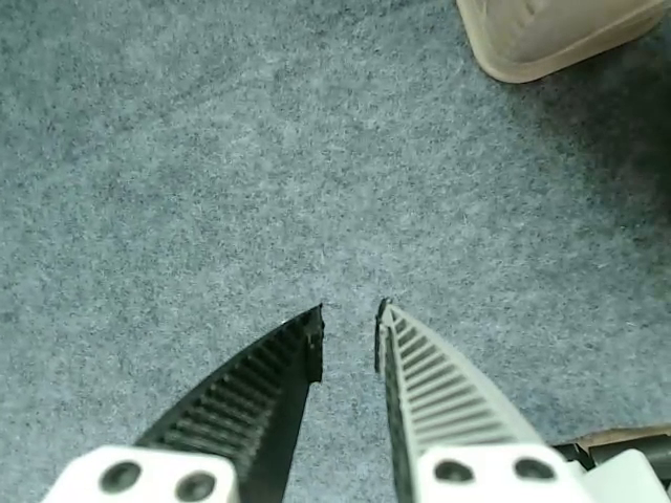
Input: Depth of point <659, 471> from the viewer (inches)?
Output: Its depth is about 7.8 in.
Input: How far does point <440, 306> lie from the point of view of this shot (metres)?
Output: The camera is 0.223 m from point <440, 306>.
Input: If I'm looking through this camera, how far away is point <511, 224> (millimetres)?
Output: Roughly 208 mm from the viewpoint.
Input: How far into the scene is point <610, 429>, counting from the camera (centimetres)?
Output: 21.9 cm.
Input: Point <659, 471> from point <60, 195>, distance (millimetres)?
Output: approx 315 mm
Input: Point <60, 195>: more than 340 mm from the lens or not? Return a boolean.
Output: False
